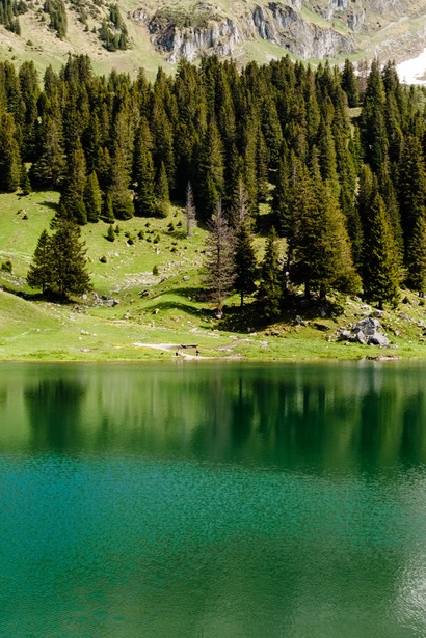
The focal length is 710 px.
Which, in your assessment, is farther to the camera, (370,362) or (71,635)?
(370,362)

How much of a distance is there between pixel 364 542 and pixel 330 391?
108 feet

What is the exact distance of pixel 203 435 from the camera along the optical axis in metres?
42.5

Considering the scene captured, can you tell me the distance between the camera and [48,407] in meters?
50.4

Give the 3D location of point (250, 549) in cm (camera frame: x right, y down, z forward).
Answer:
(132, 759, 2504)

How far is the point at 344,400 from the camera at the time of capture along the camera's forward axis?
5398 centimetres

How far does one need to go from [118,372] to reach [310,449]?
30212 mm

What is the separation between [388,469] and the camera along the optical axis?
35.5 metres

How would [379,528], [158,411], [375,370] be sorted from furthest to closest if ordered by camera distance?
[375,370] > [158,411] > [379,528]

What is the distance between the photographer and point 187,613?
1988cm

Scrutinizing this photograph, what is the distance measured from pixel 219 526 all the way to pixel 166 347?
52.1m

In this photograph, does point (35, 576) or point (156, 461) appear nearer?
point (35, 576)

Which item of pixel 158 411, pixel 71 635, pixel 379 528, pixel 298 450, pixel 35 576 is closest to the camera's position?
pixel 71 635

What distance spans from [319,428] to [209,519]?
17.8 m

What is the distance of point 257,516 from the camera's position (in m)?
28.7

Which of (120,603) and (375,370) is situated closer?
(120,603)

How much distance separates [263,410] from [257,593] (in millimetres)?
29789

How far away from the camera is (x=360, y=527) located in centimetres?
2722

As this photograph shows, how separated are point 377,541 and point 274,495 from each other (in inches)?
264

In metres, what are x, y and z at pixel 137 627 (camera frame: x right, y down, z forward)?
(-1.83, 7.63, 19.26)

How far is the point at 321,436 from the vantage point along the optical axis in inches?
1680

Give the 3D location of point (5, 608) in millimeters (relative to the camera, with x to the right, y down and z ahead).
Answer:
(-5473, 7623, 20652)

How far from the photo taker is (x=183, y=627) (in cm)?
1911
